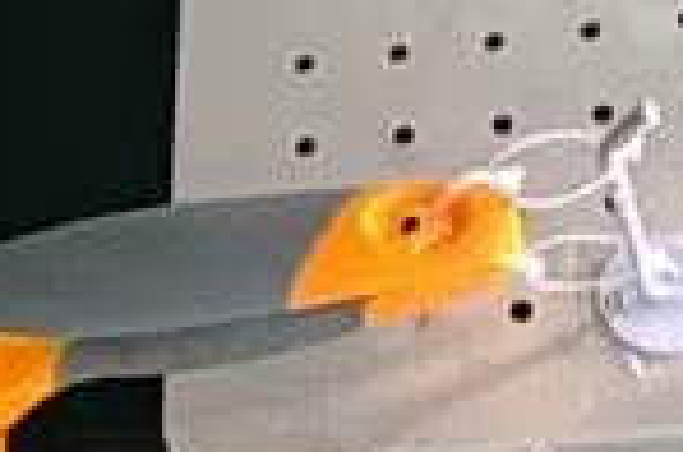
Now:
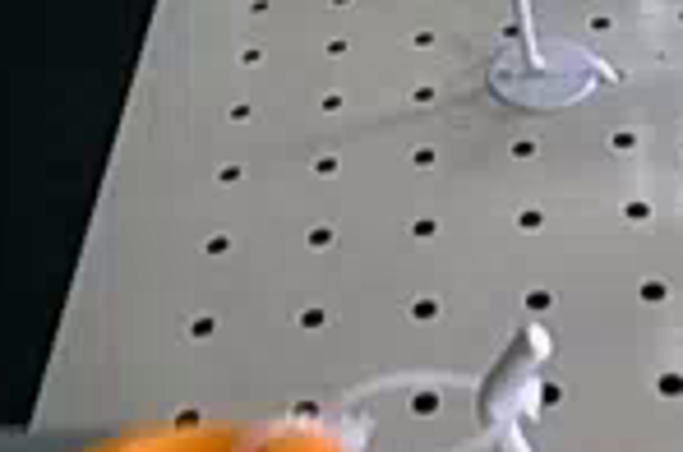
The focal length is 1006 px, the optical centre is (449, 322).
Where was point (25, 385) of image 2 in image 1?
[147, 119]
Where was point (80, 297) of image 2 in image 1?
[189, 40]
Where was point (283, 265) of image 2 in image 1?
[365, 4]
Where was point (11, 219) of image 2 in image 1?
out of view
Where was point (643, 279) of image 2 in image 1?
[681, 7]
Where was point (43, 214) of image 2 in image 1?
out of view
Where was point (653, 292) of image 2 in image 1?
out of view
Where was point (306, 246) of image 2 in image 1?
out of view
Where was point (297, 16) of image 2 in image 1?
out of view
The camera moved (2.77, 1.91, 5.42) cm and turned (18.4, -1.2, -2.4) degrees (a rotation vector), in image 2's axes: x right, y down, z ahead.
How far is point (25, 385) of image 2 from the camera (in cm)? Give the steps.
In image 1: (147, 119)
Lens distortion: small
Without the rotation = (147, 119) rotated by (-18.4, 1.2, 2.4) degrees = (176, 434)
Shift in x = 176 - 25 = 151 px
Pixels from centre = 176 - 449 = -273 px
Depth = (focal length · move right - pixels from centre · move ahead) / shift = (1006 · 2.77 - (-273) · 5.42) / 151 = (2786.62 - (-1479.66)) / 151 = 4266.28 / 151 = 28.3 cm
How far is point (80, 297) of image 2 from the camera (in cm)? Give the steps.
In image 1: (189, 40)
Lens distortion: small
Without the rotation = (189, 40) rotated by (-18.4, 1.2, 2.4) degrees = (226, 361)
Shift in x = 226 - 80 = 146 px
Pixels from centre = 226 - 449 = -223 px
Depth = (focal length · move right - pixels from centre · move ahead) / shift = (1006 · 2.77 - (-223) · 5.42) / 146 = (2786.62 - (-1208.66)) / 146 = 3995.28 / 146 = 27.4 cm
